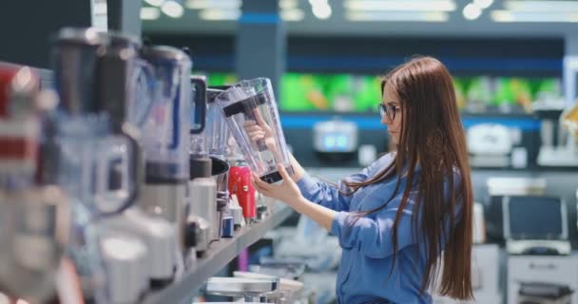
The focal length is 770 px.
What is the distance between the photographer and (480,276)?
608 centimetres

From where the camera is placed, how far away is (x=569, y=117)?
493cm

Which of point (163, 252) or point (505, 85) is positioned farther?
point (505, 85)

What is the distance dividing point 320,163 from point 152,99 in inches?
234

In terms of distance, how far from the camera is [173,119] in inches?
51.6

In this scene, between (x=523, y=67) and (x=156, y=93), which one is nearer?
(x=156, y=93)

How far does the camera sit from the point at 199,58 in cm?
1331

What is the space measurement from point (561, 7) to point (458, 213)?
831 cm

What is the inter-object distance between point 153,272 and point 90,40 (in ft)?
1.16

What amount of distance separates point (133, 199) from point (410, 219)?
134 cm

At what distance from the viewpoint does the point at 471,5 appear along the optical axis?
985cm

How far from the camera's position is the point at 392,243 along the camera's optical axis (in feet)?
7.55

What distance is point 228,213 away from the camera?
2072 mm

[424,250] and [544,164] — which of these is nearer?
[424,250]

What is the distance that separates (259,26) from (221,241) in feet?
21.5

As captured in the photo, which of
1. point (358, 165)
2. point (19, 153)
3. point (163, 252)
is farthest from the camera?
point (358, 165)

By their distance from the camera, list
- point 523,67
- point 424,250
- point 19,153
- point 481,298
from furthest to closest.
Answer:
point 523,67
point 481,298
point 424,250
point 19,153

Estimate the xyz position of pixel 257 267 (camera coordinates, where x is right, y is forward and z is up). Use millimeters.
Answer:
(-134, 3246, -487)

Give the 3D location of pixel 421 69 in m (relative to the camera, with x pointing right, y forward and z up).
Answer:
(0.41, 2.38, 0.25)

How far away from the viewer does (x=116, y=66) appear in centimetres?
110

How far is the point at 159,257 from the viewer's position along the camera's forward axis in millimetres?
1147

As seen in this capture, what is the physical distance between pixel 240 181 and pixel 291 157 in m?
0.38

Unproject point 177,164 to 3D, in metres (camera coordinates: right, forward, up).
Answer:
(-0.19, 1.32, -0.02)
